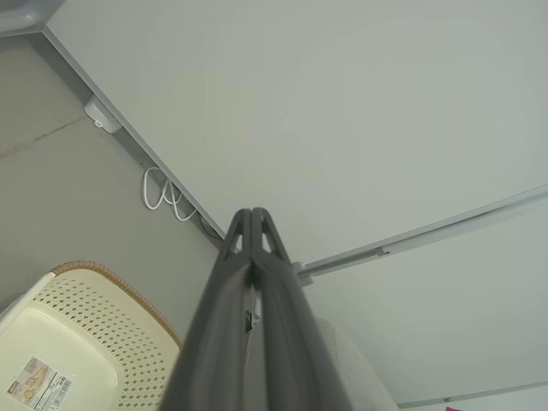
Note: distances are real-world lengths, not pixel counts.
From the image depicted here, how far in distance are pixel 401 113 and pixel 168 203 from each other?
66.8 centimetres

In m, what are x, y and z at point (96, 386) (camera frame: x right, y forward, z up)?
(-0.304, 0.459, -0.312)

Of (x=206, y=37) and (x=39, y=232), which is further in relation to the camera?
(x=206, y=37)

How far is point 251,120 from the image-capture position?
2.199 ft

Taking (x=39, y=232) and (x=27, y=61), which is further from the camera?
(x=27, y=61)

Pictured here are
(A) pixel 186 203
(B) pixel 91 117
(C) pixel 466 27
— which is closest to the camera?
(C) pixel 466 27

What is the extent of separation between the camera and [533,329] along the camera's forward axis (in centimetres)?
107.4

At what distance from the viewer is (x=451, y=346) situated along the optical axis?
1.18m

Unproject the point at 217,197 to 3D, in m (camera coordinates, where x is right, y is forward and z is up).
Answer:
(-0.166, 0.813, 0.025)

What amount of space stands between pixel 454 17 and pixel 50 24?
0.84m

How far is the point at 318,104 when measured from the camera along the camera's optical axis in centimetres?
64.2

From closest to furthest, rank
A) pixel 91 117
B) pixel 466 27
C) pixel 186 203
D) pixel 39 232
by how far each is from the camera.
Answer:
pixel 39 232
pixel 466 27
pixel 91 117
pixel 186 203

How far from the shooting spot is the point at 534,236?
0.83 metres

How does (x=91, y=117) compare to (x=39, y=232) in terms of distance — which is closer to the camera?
(x=39, y=232)

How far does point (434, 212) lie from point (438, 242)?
124 mm

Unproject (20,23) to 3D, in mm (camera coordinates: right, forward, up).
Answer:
(-514, 503, 370)

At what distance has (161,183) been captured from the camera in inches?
32.71

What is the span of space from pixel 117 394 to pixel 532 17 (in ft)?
3.44

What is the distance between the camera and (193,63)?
1.960 ft

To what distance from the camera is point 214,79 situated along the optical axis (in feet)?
2.02

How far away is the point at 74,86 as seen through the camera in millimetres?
661

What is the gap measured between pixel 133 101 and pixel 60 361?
0.55m

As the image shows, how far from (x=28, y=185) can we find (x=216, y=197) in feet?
1.44
